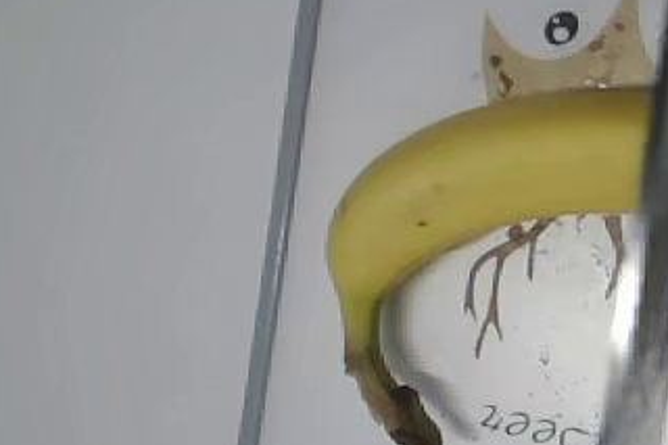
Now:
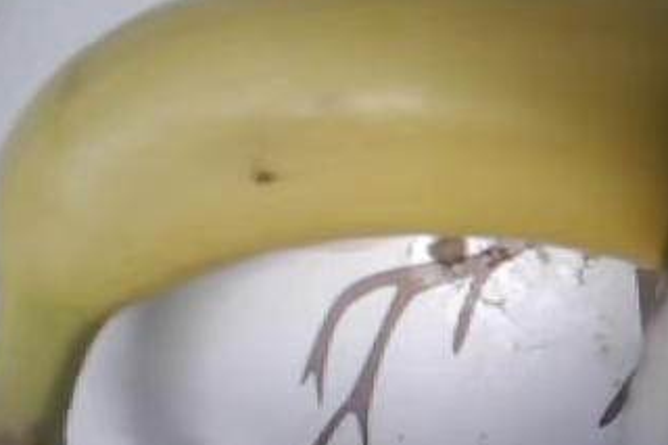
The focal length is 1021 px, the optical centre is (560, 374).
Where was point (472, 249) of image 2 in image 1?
[526, 229]
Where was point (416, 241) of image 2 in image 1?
[500, 231]
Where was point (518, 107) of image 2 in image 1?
[512, 156]
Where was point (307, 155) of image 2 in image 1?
[437, 199]
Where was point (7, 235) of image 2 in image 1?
[331, 265]
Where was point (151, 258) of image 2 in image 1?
[387, 259]
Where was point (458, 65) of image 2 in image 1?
[485, 147]
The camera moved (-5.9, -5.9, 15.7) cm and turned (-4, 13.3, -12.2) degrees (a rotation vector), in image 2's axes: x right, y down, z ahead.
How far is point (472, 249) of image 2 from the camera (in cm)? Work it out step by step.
In image 1: (526, 229)
Lens distortion: small
Without the rotation = (526, 229) rotated by (4, -13.3, 12.2) degrees = (324, 120)
Disparity in x = 324 − 472 = -148 px
Pixels from centre = 324 − 560 = -236 px
Depth = (focal length × move right − pixels from centre × move ahead) / disparity = (1021 × (-5.9) − (-236) × 15.7) / (-148) = (-6023.9 − (-3705.2)) / (-148) = -2318.7 / (-148) = 15.7 cm
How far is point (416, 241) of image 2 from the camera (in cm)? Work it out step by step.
In image 1: (500, 231)
Lens distortion: small
Without the rotation = (500, 231) rotated by (4, -13.3, 12.2) degrees = (296, 115)
Disparity in y = 115 − 241 = -126 px
Pixels from centre = 115 − 374 = -259 px
Depth = (focal length × move down − pixels from centre × move ahead) / disparity = (1021 × (-5.9) − (-259) × 15.7) / (-126) = (-6023.9 − (-4066.3)) / (-126) = -1957.6 / (-126) = 15.5 cm
